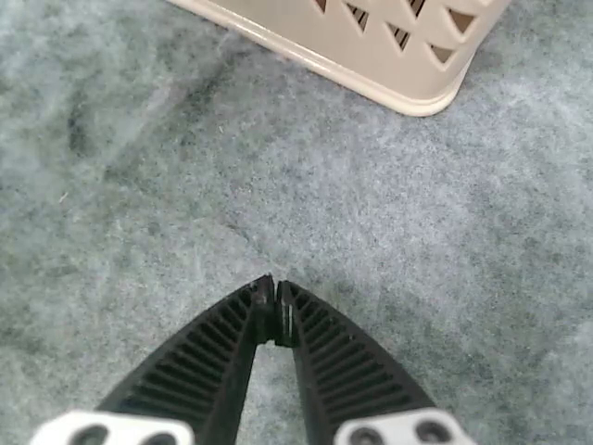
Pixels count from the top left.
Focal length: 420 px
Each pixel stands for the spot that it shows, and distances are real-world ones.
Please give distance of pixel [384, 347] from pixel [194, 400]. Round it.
8 centimeters
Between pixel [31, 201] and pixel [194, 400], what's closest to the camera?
pixel [194, 400]
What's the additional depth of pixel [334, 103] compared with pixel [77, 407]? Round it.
4 centimeters
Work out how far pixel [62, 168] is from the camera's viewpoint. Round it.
16 centimeters
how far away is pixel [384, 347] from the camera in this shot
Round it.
15 centimeters
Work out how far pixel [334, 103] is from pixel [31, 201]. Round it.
12 centimeters
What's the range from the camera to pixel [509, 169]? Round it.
17 centimeters
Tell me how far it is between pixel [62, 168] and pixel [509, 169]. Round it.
17 centimeters
